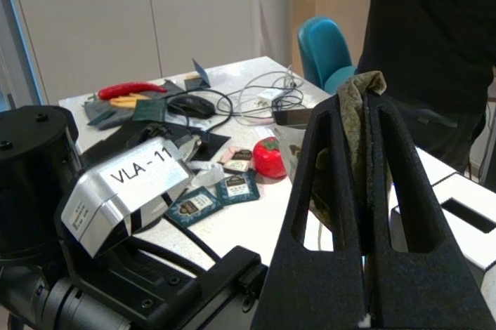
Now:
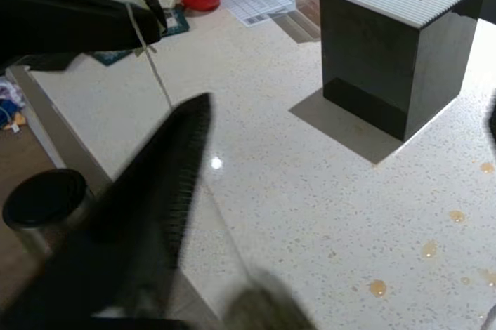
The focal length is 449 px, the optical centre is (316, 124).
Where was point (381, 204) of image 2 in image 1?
out of view
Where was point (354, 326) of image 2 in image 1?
out of view
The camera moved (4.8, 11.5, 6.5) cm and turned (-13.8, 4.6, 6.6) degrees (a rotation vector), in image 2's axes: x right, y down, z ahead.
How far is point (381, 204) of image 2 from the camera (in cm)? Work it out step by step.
Match in image 1: out of view, so can't triangulate
Depth by eye ≈ 48.0 cm
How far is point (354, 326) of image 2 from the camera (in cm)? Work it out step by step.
Match in image 1: out of view, so can't triangulate
Depth by eye ≈ 38.0 cm
